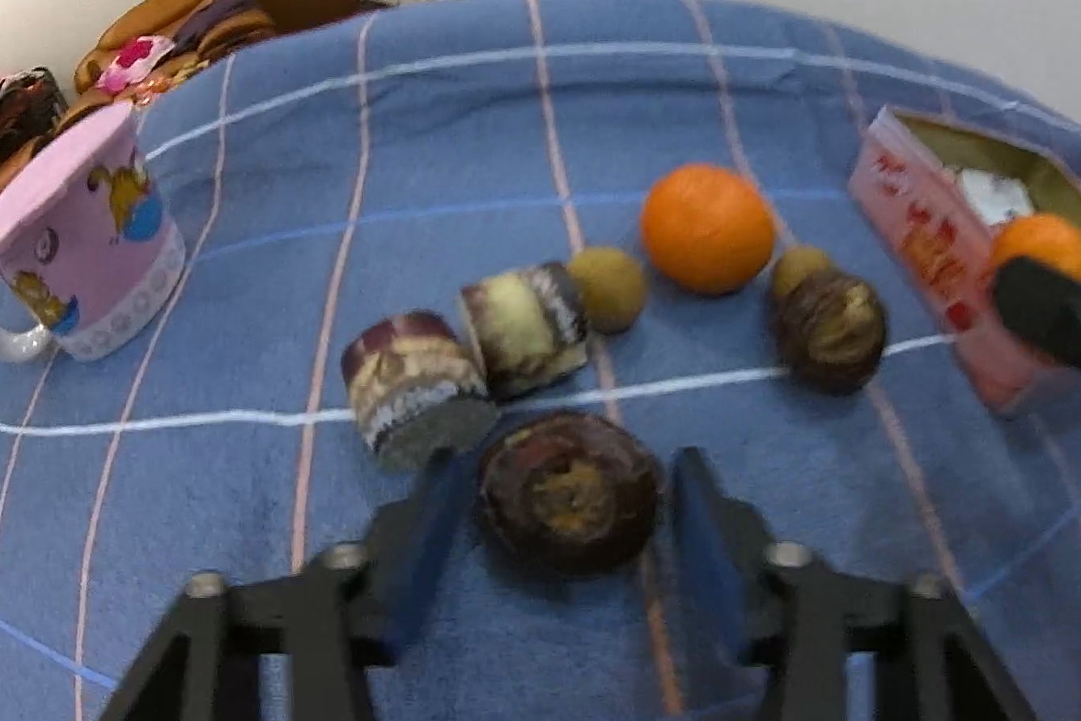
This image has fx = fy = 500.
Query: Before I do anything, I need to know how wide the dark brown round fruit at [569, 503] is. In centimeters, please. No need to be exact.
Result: Maybe 4 cm.
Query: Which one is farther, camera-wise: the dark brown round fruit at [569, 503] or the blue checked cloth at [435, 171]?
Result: The blue checked cloth sits farther back.
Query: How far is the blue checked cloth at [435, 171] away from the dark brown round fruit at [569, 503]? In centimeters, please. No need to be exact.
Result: Close to 16 cm.
